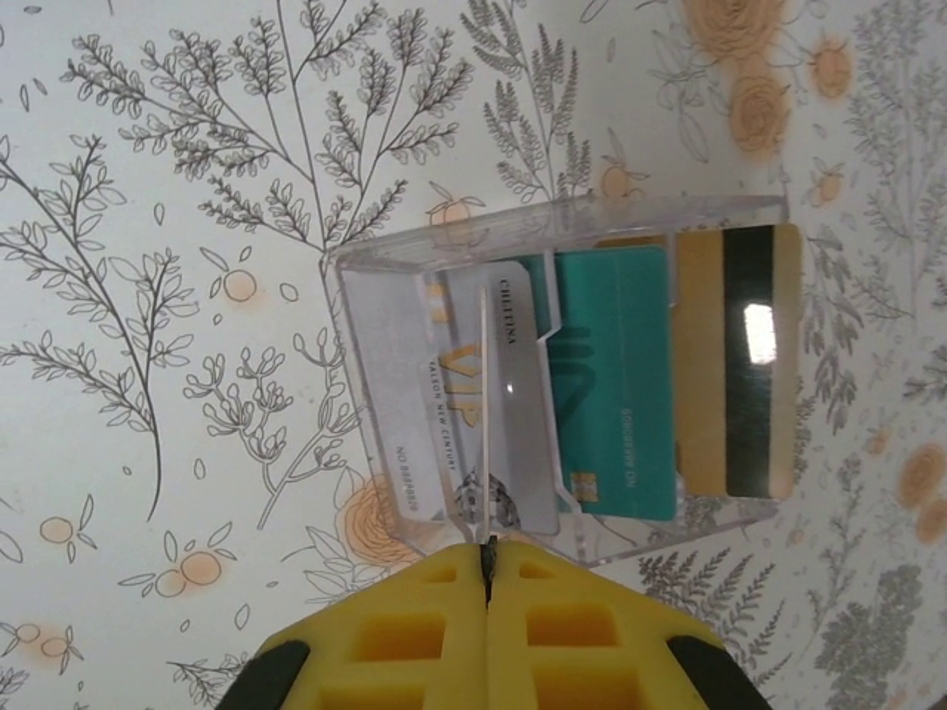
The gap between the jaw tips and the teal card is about 87 mm.
